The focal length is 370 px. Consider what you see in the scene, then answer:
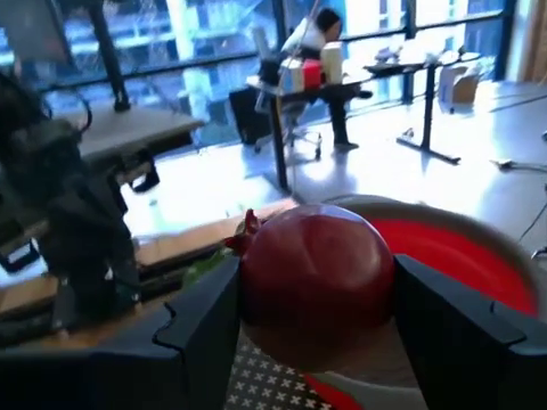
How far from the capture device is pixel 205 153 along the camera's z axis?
3855mm

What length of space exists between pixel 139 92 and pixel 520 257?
12.423 feet

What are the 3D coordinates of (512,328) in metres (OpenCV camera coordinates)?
(0.041, 0.021, 0.062)

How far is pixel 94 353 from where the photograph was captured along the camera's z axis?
0.037 meters

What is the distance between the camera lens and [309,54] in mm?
2514

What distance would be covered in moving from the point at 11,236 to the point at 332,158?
10.027 ft

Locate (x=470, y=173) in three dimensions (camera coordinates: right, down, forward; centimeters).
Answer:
(145.8, -23.3, 269.3)

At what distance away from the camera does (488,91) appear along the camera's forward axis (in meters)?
4.580

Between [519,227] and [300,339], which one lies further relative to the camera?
[519,227]

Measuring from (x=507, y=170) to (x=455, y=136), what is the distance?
829 mm

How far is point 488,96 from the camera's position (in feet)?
14.383

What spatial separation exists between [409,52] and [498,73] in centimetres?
291.8

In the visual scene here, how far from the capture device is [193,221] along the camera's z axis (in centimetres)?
259.3

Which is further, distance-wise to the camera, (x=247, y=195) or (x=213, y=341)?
(x=247, y=195)

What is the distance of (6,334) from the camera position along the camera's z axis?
0.538 m

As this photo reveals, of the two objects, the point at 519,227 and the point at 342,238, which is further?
the point at 519,227

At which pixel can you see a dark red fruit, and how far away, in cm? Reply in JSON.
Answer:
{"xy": [316, 273], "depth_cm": 8.8}

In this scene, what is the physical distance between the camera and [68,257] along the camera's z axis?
51.6cm
